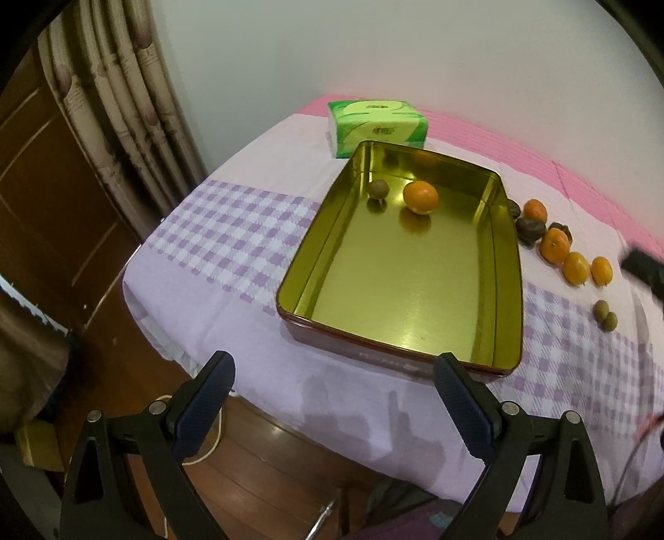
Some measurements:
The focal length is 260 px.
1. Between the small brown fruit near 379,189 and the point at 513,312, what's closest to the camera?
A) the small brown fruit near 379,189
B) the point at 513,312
B)
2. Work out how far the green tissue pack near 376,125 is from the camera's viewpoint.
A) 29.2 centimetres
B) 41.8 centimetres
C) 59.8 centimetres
A)
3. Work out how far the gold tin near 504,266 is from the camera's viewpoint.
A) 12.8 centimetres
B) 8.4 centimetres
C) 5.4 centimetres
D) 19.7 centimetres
D)
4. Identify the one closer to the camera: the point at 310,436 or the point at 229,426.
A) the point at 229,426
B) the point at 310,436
B)
